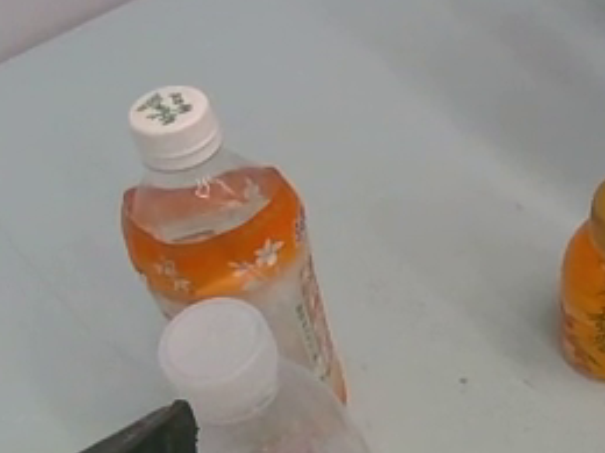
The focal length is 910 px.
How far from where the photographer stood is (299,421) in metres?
0.29

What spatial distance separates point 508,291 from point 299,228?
19.8cm

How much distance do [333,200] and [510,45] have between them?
195 millimetres

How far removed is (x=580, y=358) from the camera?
0.47 m

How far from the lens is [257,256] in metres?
0.36

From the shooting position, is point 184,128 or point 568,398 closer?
point 184,128

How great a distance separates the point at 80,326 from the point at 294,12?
12.35 inches

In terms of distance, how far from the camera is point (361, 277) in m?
0.56

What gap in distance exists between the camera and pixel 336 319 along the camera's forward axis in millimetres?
538

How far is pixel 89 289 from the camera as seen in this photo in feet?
1.92

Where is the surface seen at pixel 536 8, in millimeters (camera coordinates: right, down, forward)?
(181, -170, 703)

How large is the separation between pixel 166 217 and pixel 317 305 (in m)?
0.10

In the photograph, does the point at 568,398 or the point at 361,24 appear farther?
the point at 361,24

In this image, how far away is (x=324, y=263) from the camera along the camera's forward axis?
568 millimetres

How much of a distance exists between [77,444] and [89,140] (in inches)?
9.66

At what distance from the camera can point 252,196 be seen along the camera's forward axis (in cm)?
36.2

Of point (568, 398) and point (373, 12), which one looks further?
point (373, 12)

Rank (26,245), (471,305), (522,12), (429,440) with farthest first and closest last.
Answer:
1. (522,12)
2. (26,245)
3. (471,305)
4. (429,440)

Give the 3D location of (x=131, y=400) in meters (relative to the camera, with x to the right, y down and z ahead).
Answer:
(-0.094, 0.098, 0.526)

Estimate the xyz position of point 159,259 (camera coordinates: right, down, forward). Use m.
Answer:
(-0.053, 0.013, 0.365)

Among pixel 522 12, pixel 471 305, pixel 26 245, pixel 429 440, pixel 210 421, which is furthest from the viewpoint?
pixel 522 12

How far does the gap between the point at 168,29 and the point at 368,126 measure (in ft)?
0.66

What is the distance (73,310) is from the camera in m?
0.58
